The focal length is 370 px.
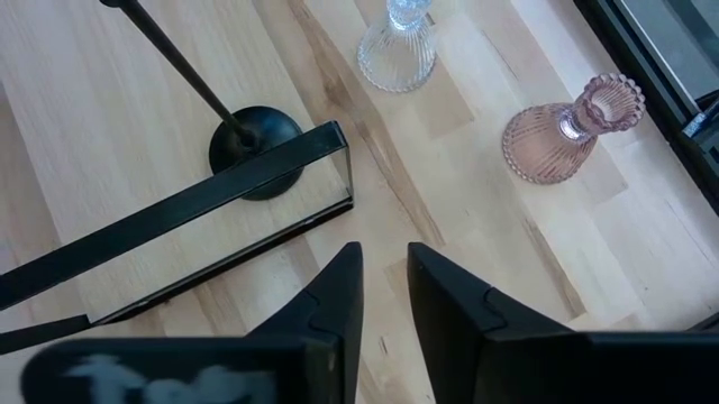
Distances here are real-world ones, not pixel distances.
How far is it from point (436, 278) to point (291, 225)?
0.186 meters

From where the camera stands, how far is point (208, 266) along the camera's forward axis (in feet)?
0.835

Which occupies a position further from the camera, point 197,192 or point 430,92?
point 430,92

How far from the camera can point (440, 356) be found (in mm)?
82

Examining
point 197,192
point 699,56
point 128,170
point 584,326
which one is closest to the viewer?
point 197,192

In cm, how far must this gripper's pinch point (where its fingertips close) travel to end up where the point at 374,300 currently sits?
19.5

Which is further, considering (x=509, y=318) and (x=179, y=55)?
(x=179, y=55)

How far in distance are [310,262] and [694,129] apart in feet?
1.064

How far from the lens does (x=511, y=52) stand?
331mm

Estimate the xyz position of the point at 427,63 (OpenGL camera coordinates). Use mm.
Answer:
(62, 121, -314)

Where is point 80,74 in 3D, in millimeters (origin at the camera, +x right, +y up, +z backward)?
(-209, 99, -278)

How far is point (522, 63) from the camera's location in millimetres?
329

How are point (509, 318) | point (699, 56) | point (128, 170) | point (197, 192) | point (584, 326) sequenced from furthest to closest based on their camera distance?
point (699, 56) → point (584, 326) → point (128, 170) → point (197, 192) → point (509, 318)

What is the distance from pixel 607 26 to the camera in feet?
1.067

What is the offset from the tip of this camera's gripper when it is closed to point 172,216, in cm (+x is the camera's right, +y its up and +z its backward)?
(-7.1, 1.5, -1.3)

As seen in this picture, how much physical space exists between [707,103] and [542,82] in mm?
143

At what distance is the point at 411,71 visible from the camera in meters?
0.311

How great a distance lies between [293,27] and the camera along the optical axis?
0.336 m

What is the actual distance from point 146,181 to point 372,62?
202mm

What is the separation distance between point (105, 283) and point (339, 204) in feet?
0.562

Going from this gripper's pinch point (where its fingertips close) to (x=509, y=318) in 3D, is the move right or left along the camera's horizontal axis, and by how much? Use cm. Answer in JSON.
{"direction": "right", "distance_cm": 1.7}

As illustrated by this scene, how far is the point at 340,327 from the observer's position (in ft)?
0.201

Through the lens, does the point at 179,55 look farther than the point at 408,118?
No

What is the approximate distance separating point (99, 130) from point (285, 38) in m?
0.171

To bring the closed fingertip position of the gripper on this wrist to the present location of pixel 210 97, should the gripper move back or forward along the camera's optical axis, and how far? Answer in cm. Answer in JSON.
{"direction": "forward", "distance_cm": 6.6}

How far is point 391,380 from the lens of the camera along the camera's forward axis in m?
0.284

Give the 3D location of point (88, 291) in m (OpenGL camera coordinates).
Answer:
(-0.184, -0.060, -0.252)
